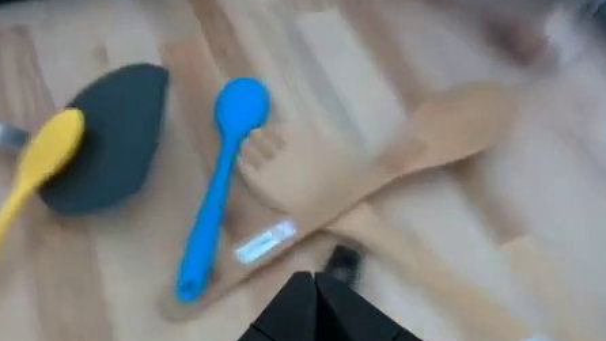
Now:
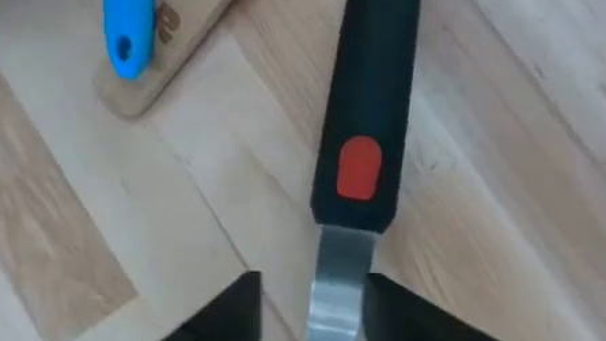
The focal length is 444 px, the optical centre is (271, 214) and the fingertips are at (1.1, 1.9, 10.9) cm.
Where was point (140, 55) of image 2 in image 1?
[194, 292]
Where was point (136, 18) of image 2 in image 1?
[200, 273]
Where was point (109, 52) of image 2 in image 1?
[176, 287]
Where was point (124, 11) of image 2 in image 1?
[195, 268]
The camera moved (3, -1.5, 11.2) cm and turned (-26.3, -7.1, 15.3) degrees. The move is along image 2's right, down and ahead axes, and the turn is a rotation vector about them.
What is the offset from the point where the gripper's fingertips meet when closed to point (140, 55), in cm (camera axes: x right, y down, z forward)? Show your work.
In image 1: (194, 292)
Lens distortion: small
Without the rotation = (194, 292) rotated by (26.3, 7.1, -15.3) degrees = (245, 97)
Shift in x = 245 - 140 = 105 px
Pixels from centre = 245 - 271 = -26 px
Depth = (focal length × move right - pixels from centre × move ahead) / shift = (444 × 3 - (-26) × 11.2) / 105 = (1332 - (-291.2)) / 105 = 1623.2 / 105 = 15.5 cm
Right of the camera = (x - centre x) × depth / focal length = (140 - 271) × 15.5 / 444 = -4.6 cm
Down from the camera = (y - centre y) × depth / focal length = (55 - 214) × 15.5 / 444 = -5.6 cm
From the fingertips = (right, down, depth) - fingertips = (-4.6, -5.6, 15.5) - (1.1, 1.9, 10.9) = (-5.7, -7.5, 4.6) cm
If I closed now, would that point be between the fingertips? no
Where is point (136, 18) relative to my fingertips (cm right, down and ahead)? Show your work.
In image 1: (200, 273)
Lens distortion: small
Without the rotation = (200, 273) rotated by (26.3, 7.1, -15.3) degrees = (245, 76)
Shift in x = 245 - 136 = 109 px
Pixels from centre = 245 - 271 = -26 px
Depth = (focal length × move right - pixels from centre × move ahead) / shift = (444 × 3 - (-26) × 11.2) / 109 = (1332 - (-291.2)) / 109 = 1623.2 / 109 = 14.9 cm
Right of the camera = (x - centre x) × depth / focal length = (136 - 271) × 14.9 / 444 = -4.5 cm
Down from the camera = (y - centre y) × depth / focal length = (18 - 214) × 14.9 / 444 = -6.6 cm
From the fingertips = (right, down, depth) - fingertips = (-4.5, -6.6, 14.9) - (1.1, 1.9, 10.9) = (-5.6, -8.5, 4.0) cm
If I closed now, would that point be between the fingertips? no
